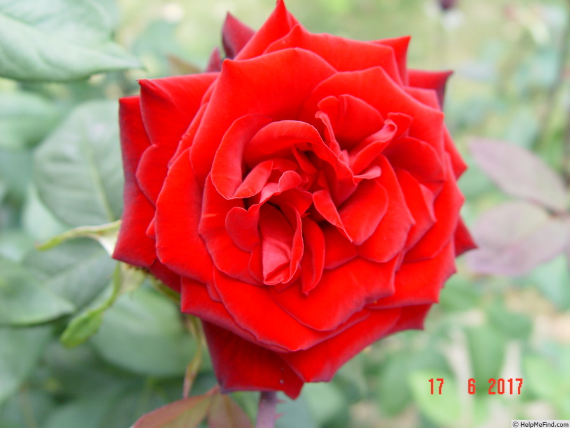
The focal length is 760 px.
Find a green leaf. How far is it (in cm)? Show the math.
Pixel: (83, 166)
Edges: (76, 225), (91, 101)
Size in the image = √((91 − 76)² + (225 − 101)²) = 125 px
True size ≈ 4.1 cm
Distance from the camera = focal length × true size / size in the image = 760 × 4.1 / 125 = 24.9 cm
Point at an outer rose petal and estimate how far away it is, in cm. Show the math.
Pixel: (132, 192)
Edges: (130, 97), (137, 265)
Size in the image = √((137 − 130)² + (265 − 97)²) = 168 px
True size ≈ 4.2 cm
Distance from the camera = focal length × true size / size in the image = 760 × 4.2 / 168 = 19.0 cm
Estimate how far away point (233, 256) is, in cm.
18.7
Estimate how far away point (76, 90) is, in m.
0.324
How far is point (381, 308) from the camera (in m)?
0.196
